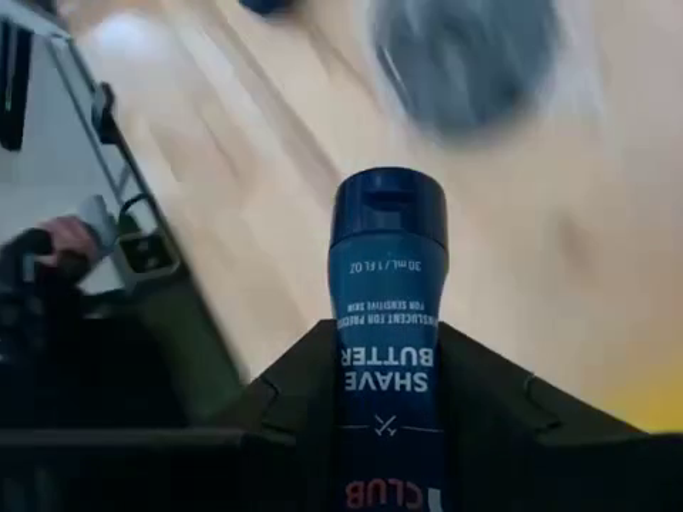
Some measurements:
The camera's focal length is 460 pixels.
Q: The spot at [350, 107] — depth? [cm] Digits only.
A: 26.4
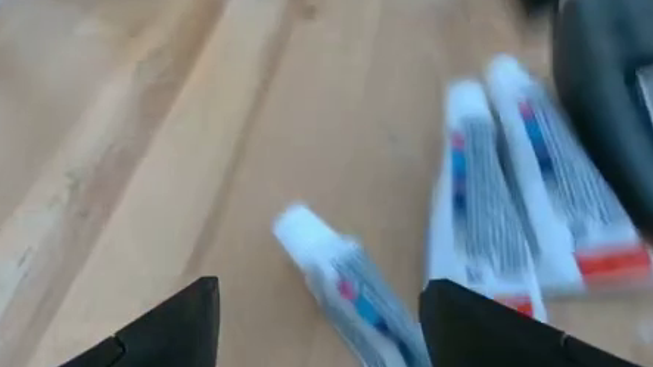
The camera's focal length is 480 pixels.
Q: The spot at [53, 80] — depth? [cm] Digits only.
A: 26.2
